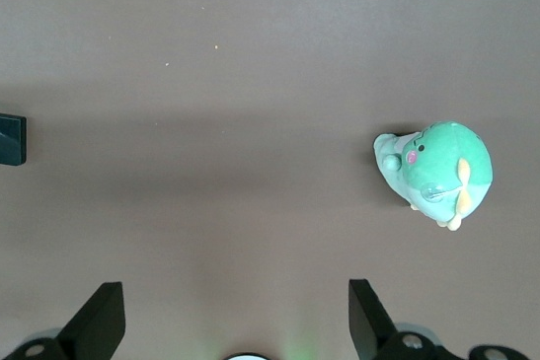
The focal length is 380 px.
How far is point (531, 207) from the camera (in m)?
0.62
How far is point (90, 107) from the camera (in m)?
0.62
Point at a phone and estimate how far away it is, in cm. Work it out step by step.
Position in the image: (1, 138)
Edge pixels: (1, 113), (1, 164)
Apparent size = 164 − 113 = 51 px
Actual size ≈ 8.6 cm
Depth = focal length × actual size ÷ apparent size = 380 × 8.6 ÷ 51 = 64.1 cm
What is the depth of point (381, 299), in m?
0.68
